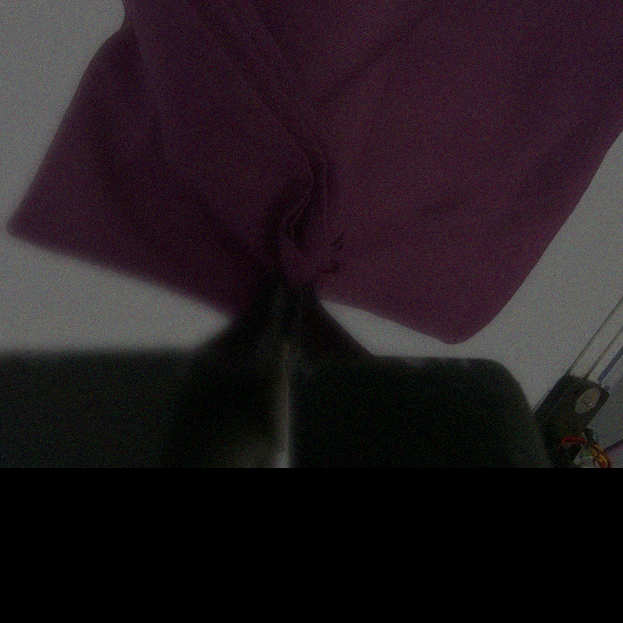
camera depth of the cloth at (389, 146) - 16.2 centimetres
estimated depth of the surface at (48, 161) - 12.1 centimetres
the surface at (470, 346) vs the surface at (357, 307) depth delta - 10.3 centimetres
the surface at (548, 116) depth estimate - 18.1 centimetres
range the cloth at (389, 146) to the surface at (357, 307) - 7.8 centimetres
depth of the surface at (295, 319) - 9.8 centimetres
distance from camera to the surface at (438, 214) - 17.9 centimetres
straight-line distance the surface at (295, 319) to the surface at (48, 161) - 9.5 centimetres
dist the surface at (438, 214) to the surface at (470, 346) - 15.9 centimetres
